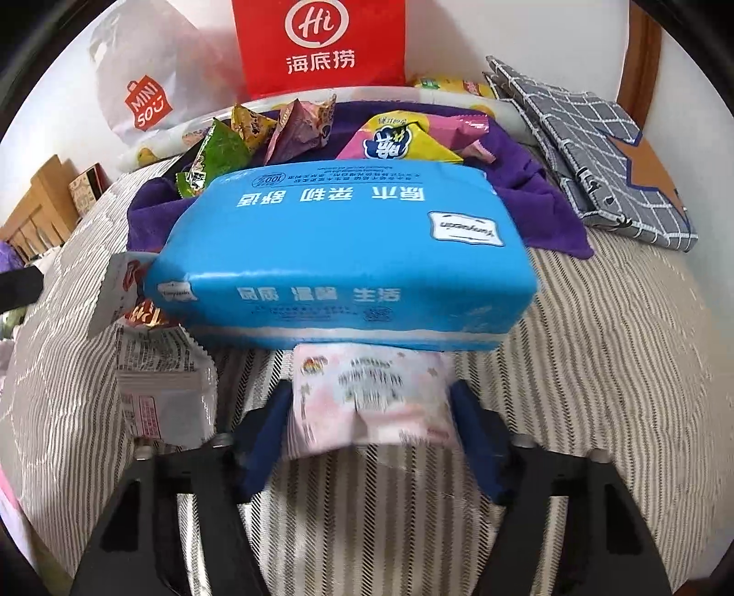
The white-backed packet at pixel <165, 381> sits 97 mm from the camera.
The photo places the small pale pink packet at pixel <371, 403> at a depth of 94 mm.
The white-backed packet at pixel <165, 381> and the small pale pink packet at pixel <371, 403> are 91 mm apart.
The depth of the spot at pixel <442, 473> is 100 mm.
The distance from the camera to the spot at pixel <586, 417> is 108 mm.
The camera's distance to the spot at pixel <527, 335> comes out to 136 mm.
